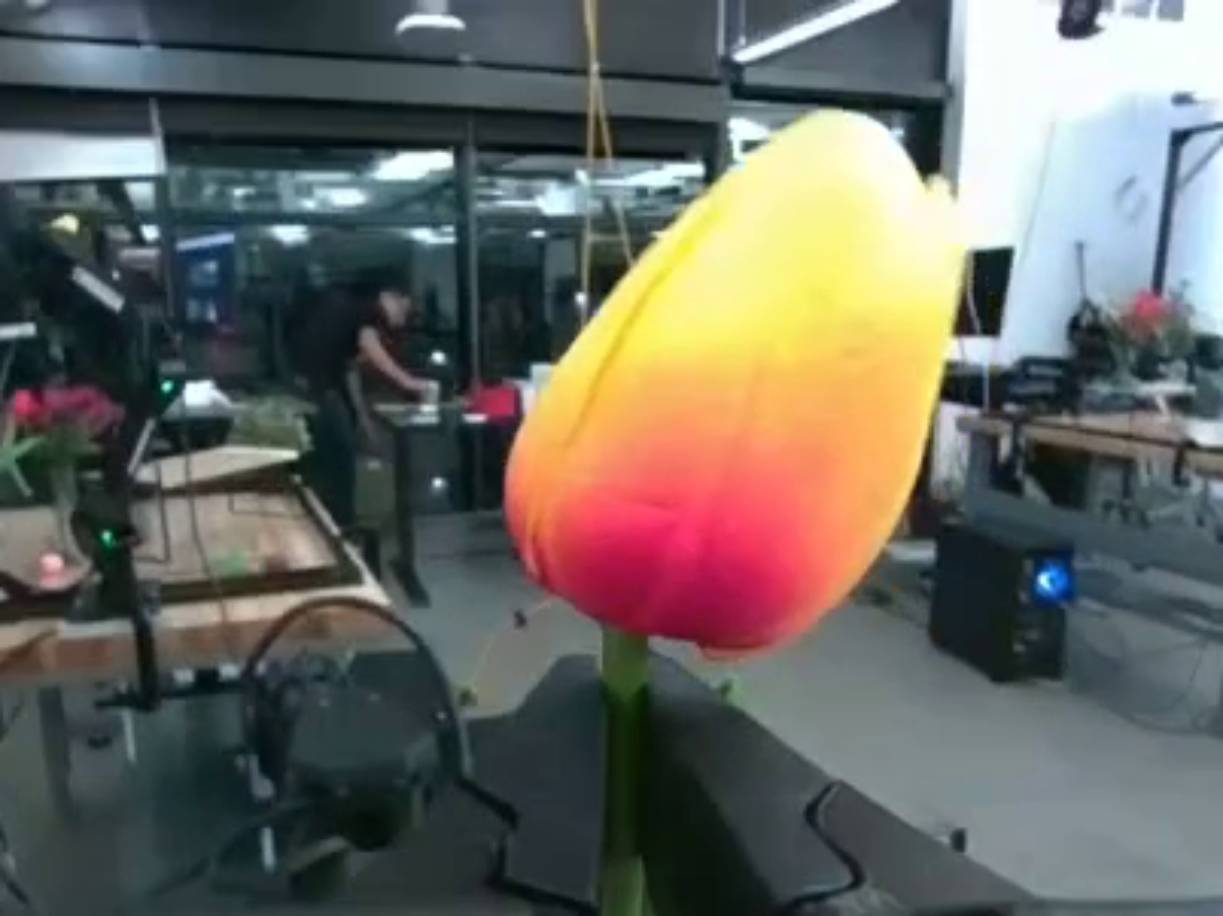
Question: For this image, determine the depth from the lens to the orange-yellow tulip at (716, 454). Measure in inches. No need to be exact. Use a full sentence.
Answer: The orange-yellow tulip at (716, 454) sits 3 inches from the camera.

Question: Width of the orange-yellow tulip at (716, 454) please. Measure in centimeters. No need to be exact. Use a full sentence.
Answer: The orange-yellow tulip at (716, 454) is approximately 3 centimeters in width.

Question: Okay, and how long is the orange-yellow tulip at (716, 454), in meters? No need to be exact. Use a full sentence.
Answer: The object referred to as the orange-yellow tulip at (716, 454) is roughly 0.05 meters long.

